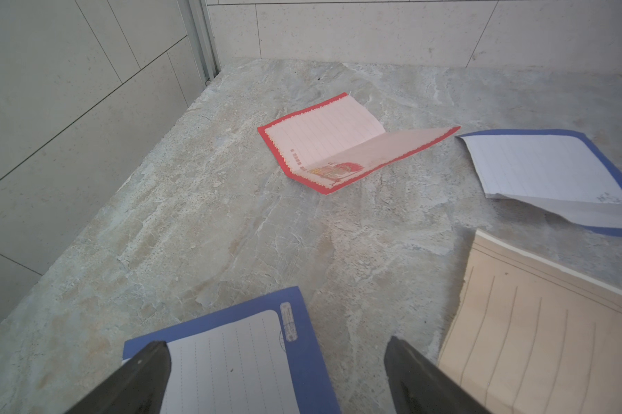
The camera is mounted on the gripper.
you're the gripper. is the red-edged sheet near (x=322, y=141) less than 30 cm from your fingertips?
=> Yes.
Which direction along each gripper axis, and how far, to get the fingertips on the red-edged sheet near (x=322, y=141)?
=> 4.7 cm right, 4.2 cm up, 19.5 cm forward.
